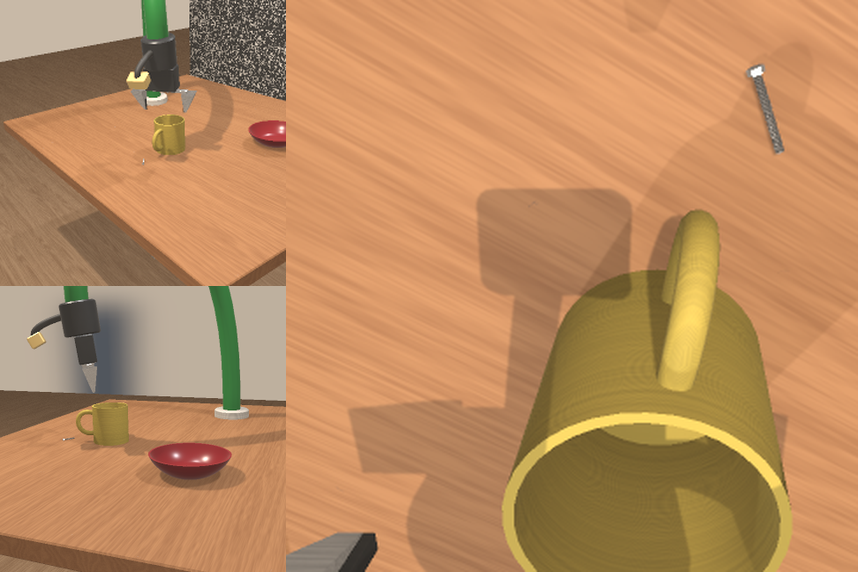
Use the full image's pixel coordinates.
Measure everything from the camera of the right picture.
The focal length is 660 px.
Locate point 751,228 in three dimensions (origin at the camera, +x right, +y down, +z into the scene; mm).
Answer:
(58, -19, 211)

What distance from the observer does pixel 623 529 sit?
0.21m

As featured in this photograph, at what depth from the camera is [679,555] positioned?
202 mm

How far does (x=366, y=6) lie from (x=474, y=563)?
22.8 cm

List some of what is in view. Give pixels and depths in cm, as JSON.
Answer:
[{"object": "mug", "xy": [652, 481], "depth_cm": 23.4}, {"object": "bolt", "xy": [766, 106], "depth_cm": 19.0}]

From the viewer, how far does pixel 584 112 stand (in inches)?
7.98

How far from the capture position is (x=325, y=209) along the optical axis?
0.23m

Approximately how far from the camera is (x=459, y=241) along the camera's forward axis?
229mm

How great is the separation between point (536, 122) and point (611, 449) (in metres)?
0.12

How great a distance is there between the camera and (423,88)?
0.21 metres

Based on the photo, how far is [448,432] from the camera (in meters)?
0.27

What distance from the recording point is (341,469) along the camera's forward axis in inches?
11.20

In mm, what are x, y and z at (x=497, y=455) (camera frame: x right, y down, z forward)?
(-29, 68, 270)
